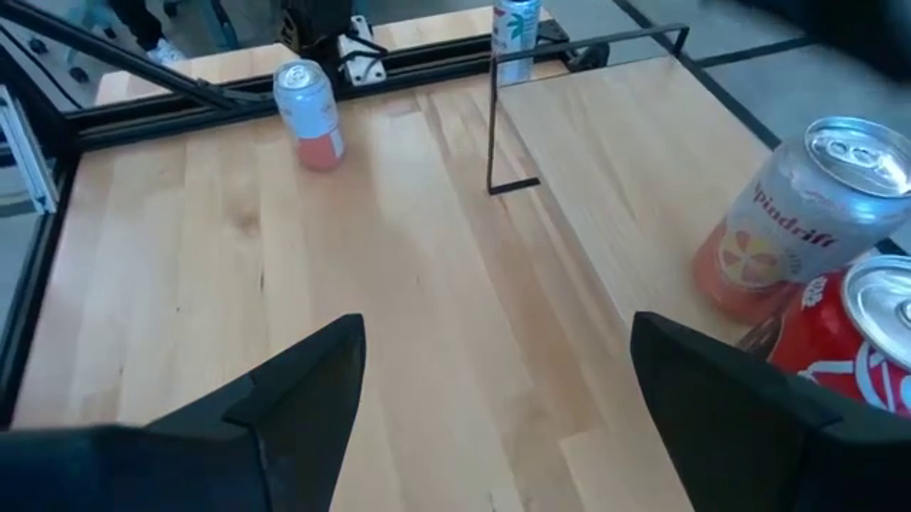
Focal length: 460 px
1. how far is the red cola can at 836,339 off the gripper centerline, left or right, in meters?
0.135 meters right
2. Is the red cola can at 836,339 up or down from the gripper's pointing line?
down
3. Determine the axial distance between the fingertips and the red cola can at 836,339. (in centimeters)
5.6 centimeters
